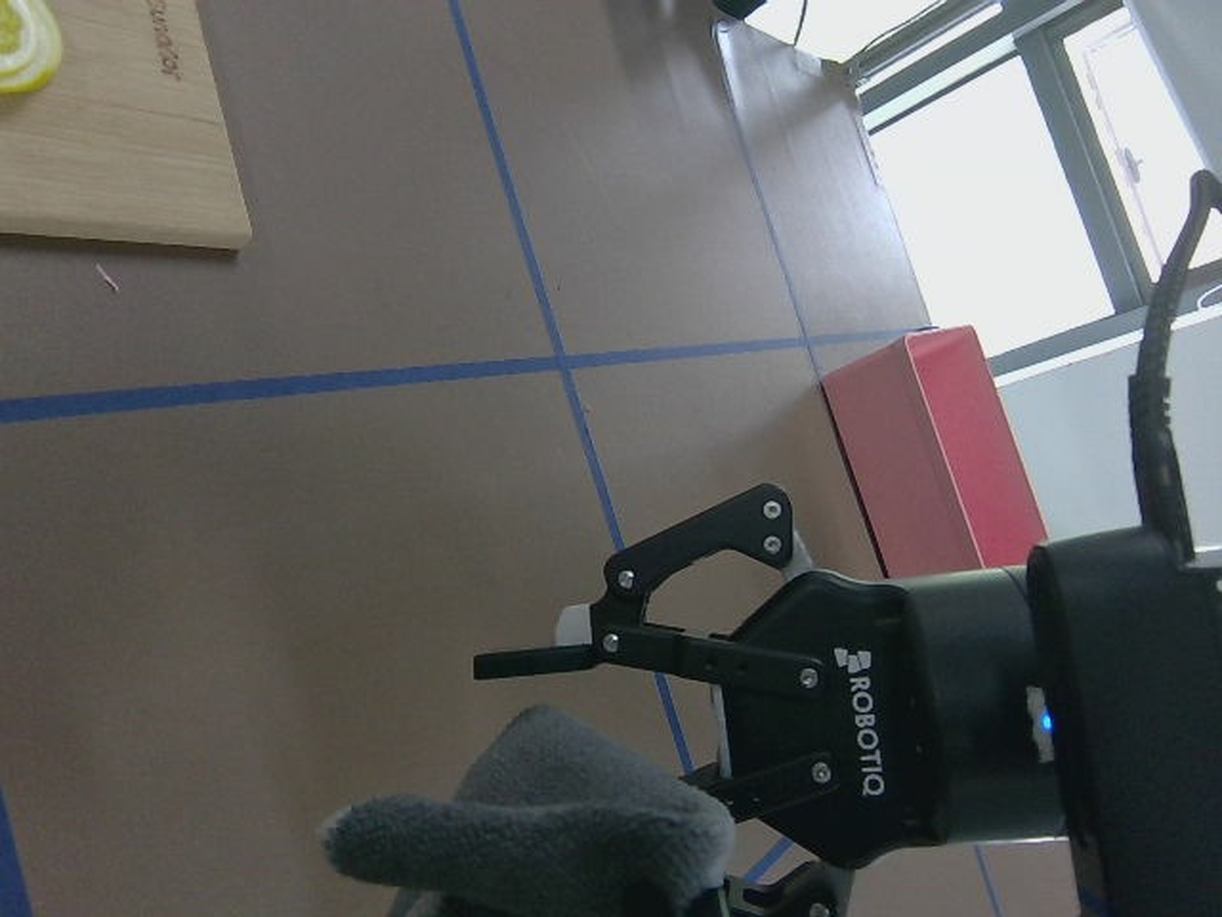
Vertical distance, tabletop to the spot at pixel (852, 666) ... 29.6 centimeters
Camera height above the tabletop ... 41.2 centimeters
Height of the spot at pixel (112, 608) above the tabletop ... 0.0 centimeters
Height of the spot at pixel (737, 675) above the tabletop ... 27.1 centimeters
